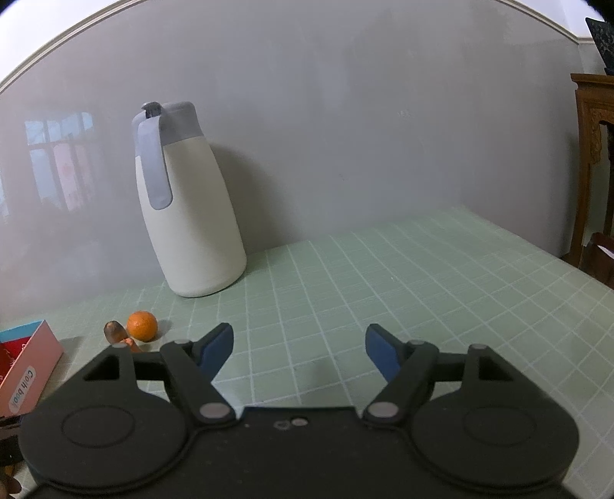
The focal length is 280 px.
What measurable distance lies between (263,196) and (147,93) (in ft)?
0.94

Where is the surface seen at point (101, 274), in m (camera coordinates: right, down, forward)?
(-0.407, 0.028, 0.482)

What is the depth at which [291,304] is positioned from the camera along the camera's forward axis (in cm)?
33.4

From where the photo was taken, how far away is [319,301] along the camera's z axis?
1.084ft

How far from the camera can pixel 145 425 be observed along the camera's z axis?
47mm

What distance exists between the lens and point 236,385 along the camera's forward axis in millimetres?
232

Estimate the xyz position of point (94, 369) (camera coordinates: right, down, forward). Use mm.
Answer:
(-63, 33, 66)

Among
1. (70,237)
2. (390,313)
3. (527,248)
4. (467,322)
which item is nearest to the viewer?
(467,322)

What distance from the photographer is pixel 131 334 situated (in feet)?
0.97

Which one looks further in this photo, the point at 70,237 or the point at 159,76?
the point at 70,237

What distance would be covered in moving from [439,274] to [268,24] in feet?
1.56

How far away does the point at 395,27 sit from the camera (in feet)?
1.25

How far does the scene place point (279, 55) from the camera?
15.20 inches

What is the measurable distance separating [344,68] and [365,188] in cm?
22.3

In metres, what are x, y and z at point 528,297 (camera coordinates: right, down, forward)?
(0.253, 0.041, 0.240)

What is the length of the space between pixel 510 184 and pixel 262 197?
0.58 meters

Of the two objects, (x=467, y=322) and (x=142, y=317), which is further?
(x=142, y=317)

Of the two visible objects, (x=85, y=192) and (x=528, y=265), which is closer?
(x=528, y=265)

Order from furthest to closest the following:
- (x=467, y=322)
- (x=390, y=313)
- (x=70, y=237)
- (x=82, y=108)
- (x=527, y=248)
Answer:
1. (x=70, y=237)
2. (x=82, y=108)
3. (x=527, y=248)
4. (x=390, y=313)
5. (x=467, y=322)

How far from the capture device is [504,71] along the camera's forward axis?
428 millimetres

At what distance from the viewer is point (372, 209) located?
51.5 centimetres

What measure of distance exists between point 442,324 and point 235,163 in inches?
15.24

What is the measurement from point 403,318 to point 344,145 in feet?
1.06
